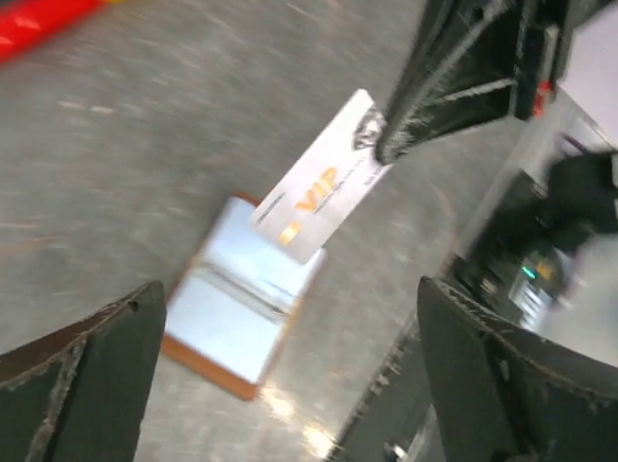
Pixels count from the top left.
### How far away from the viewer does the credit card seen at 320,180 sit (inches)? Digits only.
9.3

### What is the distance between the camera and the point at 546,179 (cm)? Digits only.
49.7

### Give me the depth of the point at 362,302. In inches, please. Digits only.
18.6

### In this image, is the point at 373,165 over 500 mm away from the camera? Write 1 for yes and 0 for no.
0

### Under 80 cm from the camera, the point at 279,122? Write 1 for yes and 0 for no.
1

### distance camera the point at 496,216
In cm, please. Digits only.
57.9

